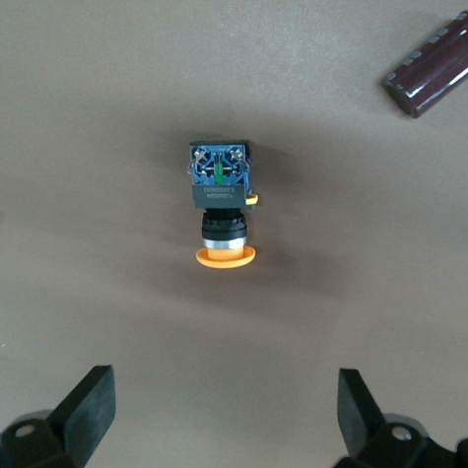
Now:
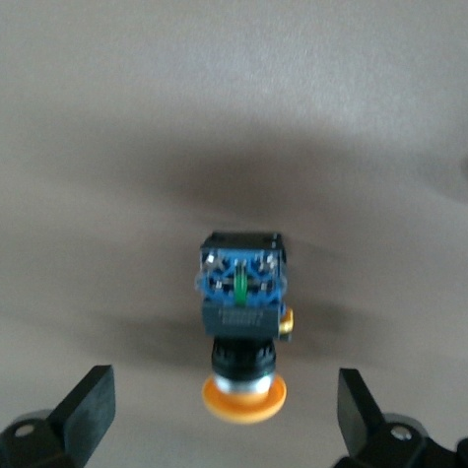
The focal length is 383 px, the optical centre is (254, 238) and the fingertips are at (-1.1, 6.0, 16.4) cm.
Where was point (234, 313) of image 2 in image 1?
[214, 189]
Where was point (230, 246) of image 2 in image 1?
[210, 144]
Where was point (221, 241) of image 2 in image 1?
[204, 143]
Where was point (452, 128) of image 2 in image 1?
[363, 57]
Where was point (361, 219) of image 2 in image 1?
[303, 127]
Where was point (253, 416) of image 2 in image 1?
[230, 265]
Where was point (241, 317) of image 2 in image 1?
[219, 192]
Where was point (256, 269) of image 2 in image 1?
[228, 158]
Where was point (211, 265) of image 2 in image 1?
[198, 157]
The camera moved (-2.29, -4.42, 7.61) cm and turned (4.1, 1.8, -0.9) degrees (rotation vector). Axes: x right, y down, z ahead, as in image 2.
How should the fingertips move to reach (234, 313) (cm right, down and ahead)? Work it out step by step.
Match in image 1: (214, 189)
Lens distortion: small
Corrected for the turn = (214, 189) rotated by (-4.1, -1.8, 0.9) degrees = (203, 216)
Parallax in y = 216 - 313 = -97 px
Pixels from centre = 216 - 238 = -22 px
Depth = (focal length × move down - pixels from centre × move ahead) / parallax = (383 × (-4.42) - (-22) × 7.61) / (-97) = (-1692.86 - (-167.42)) / (-97) = -1525.44 / (-97) = 15.7 cm
Right of the camera = (x - centre x) × depth / focal length = (234 - 254) × 15.7 / 383 = -0.8 cm
Down from the camera = (y - centre y) × depth / focal length = (313 - 238) × 15.7 / 383 = 3.1 cm
From the fingertips = (right, down, depth) - fingertips = (-0.8, 3.1, 15.7) - (-1.1, 6.0, 16.4) = (0.3, -2.9, -0.7) cm
Would the fingertips close on that exact spot? no
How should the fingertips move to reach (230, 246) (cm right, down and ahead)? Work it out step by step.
Match in image 1: (210, 144)
Lens distortion: small
Corrected for the turn = (210, 144) rotated by (-4.1, -1.8, 0.9) degrees = (200, 172)
Parallax in y = 172 - 246 = -74 px
Pixels from centre = 172 - 238 = -66 px
Depth = (focal length × move down - pixels from centre × move ahead) / parallax = (383 × (-4.42) - (-66) × 7.61) / (-74) = (-1692.86 - (-502.26)) / (-74) = -1190.6 / (-74) = 16.1 cm
Right of the camera = (x - centre x) × depth / focal length = (230 - 254) × 16.1 / 383 = -1.0 cm
Down from the camera = (y - centre y) × depth / focal length = (246 - 238) × 16.1 / 383 = 0.3 cm
From the fingertips = (right, down, depth) - fingertips = (-1.0, 0.3, 16.1) - (-1.1, 6.0, 16.4) = (0.1, -5.7, -0.3) cm
Would the fingertips close on that exact spot? no
